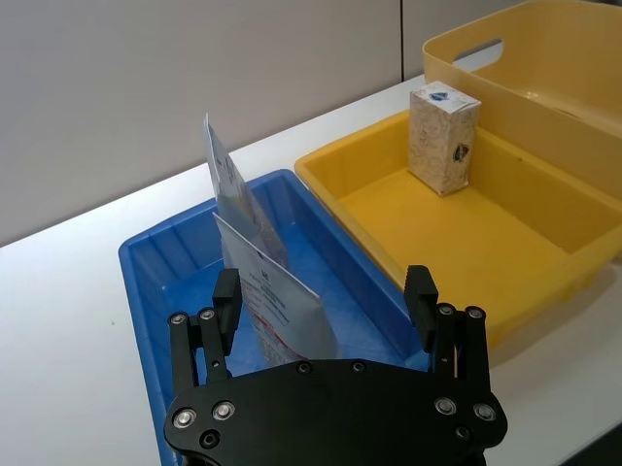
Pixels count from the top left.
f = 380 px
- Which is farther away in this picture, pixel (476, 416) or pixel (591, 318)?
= pixel (591, 318)
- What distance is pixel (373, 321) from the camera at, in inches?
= 12.8
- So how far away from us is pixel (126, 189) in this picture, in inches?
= 20.5
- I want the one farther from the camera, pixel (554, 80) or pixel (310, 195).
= pixel (554, 80)
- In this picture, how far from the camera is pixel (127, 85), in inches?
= 17.5
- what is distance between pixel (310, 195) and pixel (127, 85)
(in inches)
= 10.6
